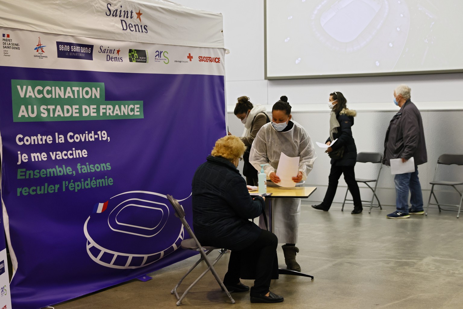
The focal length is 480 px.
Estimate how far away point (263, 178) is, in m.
3.98
